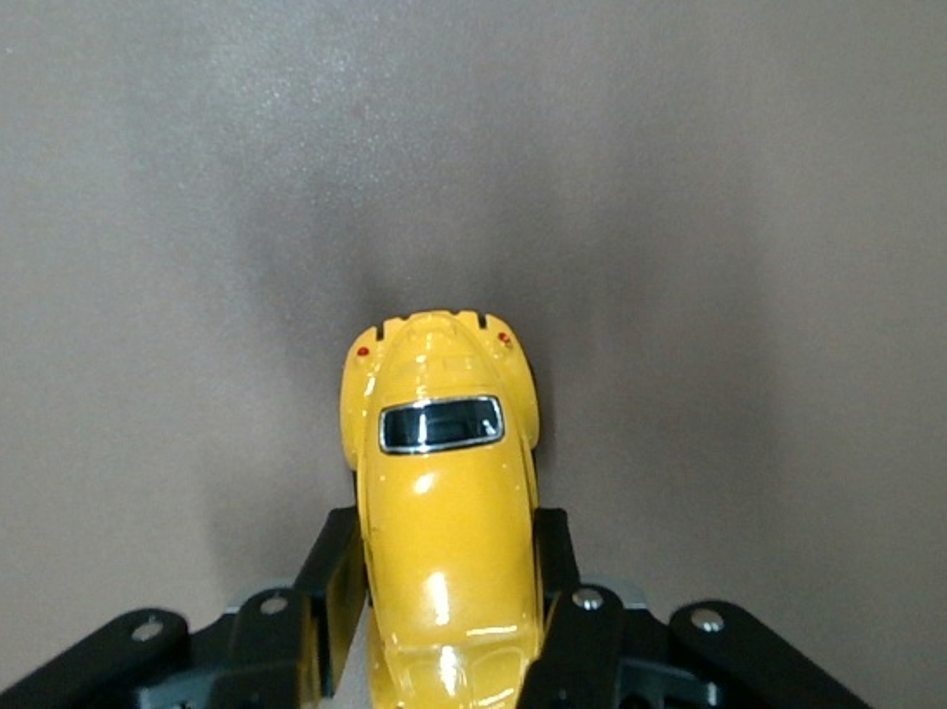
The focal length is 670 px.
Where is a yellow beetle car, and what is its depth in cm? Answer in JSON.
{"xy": [437, 406], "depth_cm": 14.7}
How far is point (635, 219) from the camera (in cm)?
17.4
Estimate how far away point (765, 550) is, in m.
0.188
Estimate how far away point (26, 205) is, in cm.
16.0
